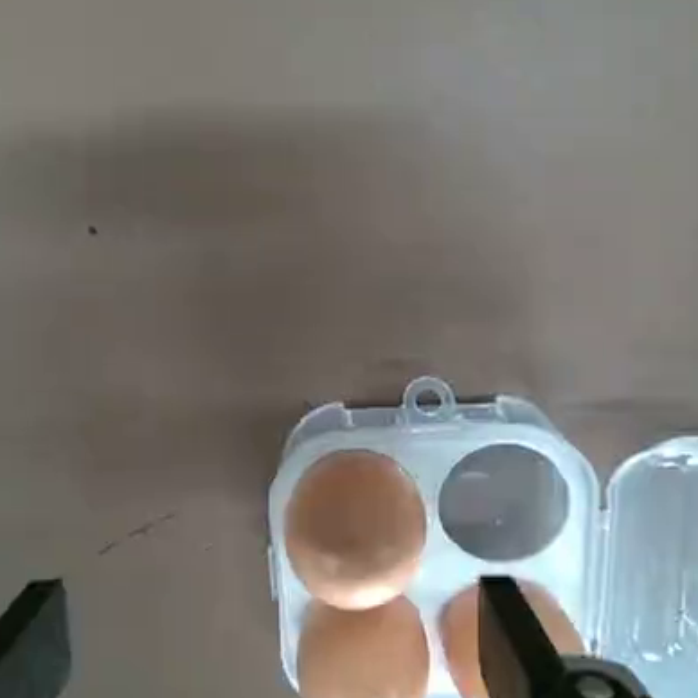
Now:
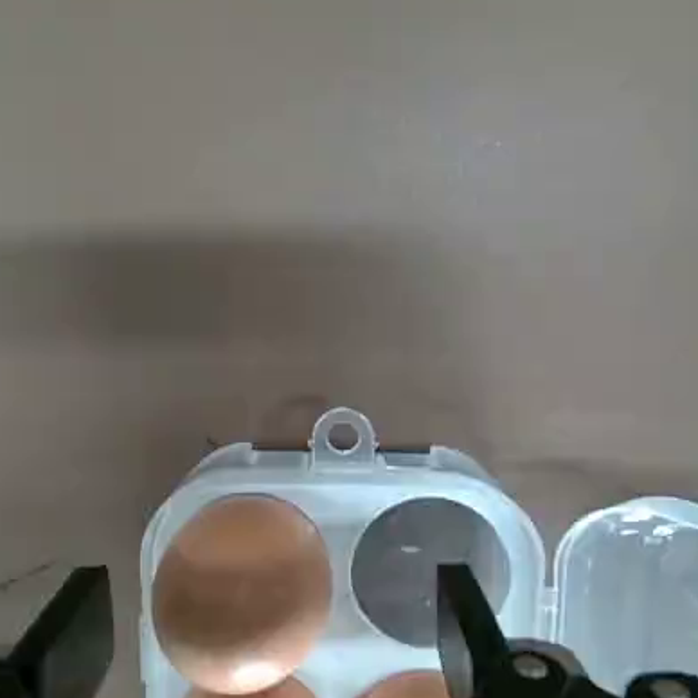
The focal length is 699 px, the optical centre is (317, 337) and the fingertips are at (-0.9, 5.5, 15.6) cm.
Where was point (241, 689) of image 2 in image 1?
[360, 606]
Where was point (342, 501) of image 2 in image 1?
[429, 451]
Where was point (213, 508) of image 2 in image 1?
[322, 463]
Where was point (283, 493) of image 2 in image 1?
[379, 448]
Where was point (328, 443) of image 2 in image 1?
[416, 407]
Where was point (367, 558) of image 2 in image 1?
[450, 493]
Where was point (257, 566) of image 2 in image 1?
[363, 509]
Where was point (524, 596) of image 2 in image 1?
[581, 517]
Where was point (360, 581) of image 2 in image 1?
[445, 511]
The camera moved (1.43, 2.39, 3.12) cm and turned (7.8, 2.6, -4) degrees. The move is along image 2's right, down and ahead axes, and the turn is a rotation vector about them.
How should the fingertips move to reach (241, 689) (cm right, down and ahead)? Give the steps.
Match in image 1: (360, 606)
Lens distortion: small
Without the rotation = (360, 606) rotated by (-7.8, -2.6, 4) degrees = (306, 723)
Parallax in x = 306 − 241 = 65 px
Pixels from centre = 306 − 317 = -11 px
Depth = (focal length × move right − pixels from centre × move ahead) ÷ parallax = (699 × 1.43 − (-11) × 3.12) ÷ 65 = (999.57 − (-34.32)) ÷ 65 = 1033.89 ÷ 65 = 15.9 cm
Right of the camera = (x − centre x) × depth ÷ focal length = (241 − 317) × 15.9 ÷ 699 = -1.7 cm
Down from the camera = (y − centre y) × depth ÷ focal length = (689 − 337) × 15.9 ÷ 699 = 8.0 cm
From the fingertips = (right, down, depth) − fingertips = (-1.7, 8.0, 15.9) − (-0.9, 5.5, 15.6) = (-0.8, 2.5, 0.3) cm
Is that point where the fingertips would close? no
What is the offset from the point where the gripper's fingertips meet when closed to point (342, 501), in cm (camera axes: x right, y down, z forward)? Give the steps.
Match in image 1: (429, 451)
Lens distortion: small
Without the rotation = (429, 451) rotated by (-7.8, -2.6, 4) degrees = (388, 557)
Parallax in y = 557 − 501 = 56 px
Pixels from centre = 557 − 337 = 220 px
Depth = (focal length × move down − pixels from centre × move ahead) ÷ parallax = (699 × 2.39 − 220 × 3.12) ÷ 56 = (1670.61 − 686.4) ÷ 56 = 984.21 ÷ 56 = 17.6 cm
Right of the camera = (x − centre x) × depth ÷ focal length = (342 − 317) × 17.6 ÷ 699 = 0.6 cm
Down from the camera = (y − centre y) × depth ÷ focal length = (501 − 337) × 17.6 ÷ 699 = 4.1 cm
From the fingertips = (right, down, depth) − fingertips = (0.6, 4.1, 17.6) − (-0.9, 5.5, 15.6) = (1.5, -1.4, 2.0) cm
Is that point where the fingertips would close? no
